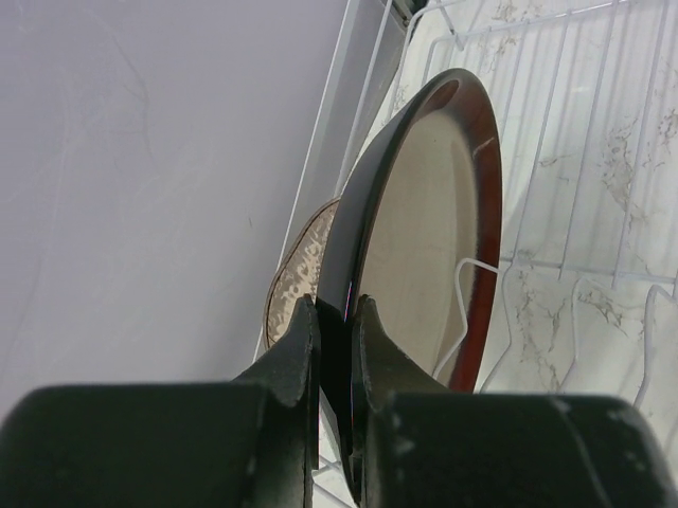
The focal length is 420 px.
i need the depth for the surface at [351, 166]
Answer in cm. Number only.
49.2

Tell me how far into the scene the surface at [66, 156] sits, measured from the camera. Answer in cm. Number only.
29.5

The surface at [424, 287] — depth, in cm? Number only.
21.7

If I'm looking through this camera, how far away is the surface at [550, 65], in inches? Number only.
12.7

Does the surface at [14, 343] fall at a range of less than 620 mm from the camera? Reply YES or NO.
YES

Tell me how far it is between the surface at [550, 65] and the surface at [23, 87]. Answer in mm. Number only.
376

